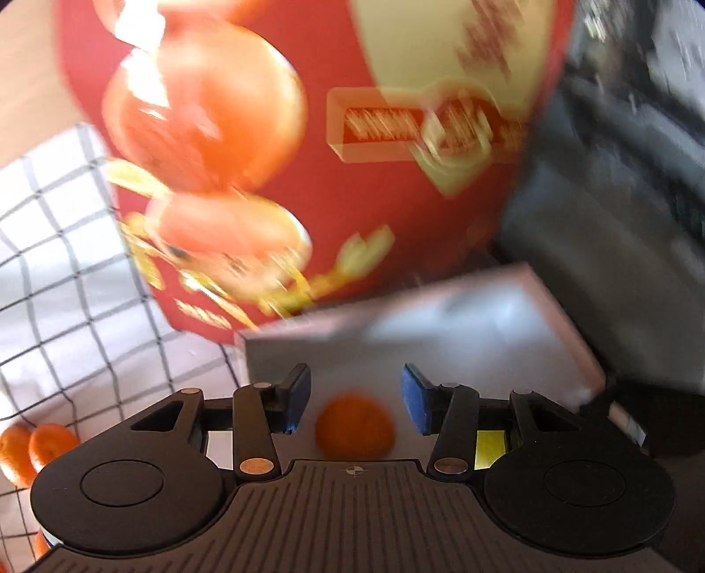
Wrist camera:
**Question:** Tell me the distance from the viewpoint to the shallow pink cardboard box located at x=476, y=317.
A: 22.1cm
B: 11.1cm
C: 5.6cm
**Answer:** A: 22.1cm

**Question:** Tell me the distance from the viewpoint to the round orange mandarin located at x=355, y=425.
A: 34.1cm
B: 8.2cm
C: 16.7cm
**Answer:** C: 16.7cm

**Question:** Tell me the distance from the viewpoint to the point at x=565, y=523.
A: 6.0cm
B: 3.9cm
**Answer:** B: 3.9cm

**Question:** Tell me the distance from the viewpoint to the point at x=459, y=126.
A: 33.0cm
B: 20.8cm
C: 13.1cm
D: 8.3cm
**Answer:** C: 13.1cm

